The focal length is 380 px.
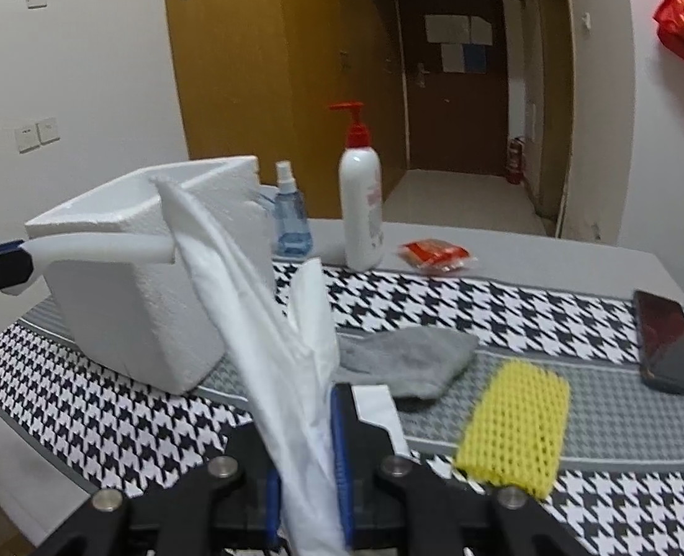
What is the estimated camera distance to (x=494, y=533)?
6.0cm

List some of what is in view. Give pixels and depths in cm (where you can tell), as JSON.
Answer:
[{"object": "white pump bottle", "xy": [362, 208], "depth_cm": 42.7}, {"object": "white tissue", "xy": [262, 320], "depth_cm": 10.0}, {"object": "houndstooth cloth", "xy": [617, 494]}, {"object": "blue spray bottle", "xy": [291, 220], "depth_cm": 50.0}, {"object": "black phone", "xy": [666, 341]}, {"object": "grey sock", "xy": [405, 358], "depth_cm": 30.2}]

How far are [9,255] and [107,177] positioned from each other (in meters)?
1.374

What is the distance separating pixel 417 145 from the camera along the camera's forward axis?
3762 mm

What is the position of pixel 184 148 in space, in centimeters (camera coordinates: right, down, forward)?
(-73.6, -62.9, 163.0)

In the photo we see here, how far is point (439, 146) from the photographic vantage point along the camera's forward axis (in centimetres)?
368.3

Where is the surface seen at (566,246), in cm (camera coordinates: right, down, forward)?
(33.7, -5.0, 49.8)

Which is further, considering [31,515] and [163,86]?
[163,86]

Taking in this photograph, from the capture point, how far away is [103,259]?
0.166 meters

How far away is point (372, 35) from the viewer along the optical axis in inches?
92.25

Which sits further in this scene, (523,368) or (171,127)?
(171,127)

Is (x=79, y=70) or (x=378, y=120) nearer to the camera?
(x=79, y=70)

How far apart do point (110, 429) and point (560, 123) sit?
290.0cm

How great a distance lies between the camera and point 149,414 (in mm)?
277

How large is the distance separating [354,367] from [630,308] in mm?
342

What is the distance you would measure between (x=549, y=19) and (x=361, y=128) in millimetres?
2603

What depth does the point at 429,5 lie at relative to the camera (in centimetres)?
295.5

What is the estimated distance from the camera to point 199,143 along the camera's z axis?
1.619 metres
